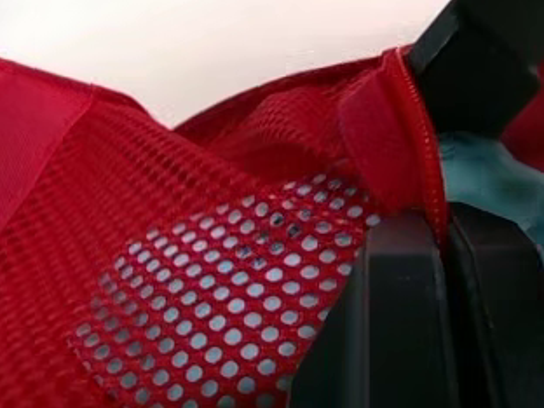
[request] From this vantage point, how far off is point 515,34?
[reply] about 5.1 inches
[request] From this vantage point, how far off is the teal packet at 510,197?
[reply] about 4.8 inches
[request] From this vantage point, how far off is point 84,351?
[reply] about 5.3 inches
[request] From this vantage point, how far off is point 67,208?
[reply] about 6.7 inches
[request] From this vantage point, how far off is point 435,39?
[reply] about 5.2 inches
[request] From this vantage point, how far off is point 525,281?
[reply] about 2.7 inches
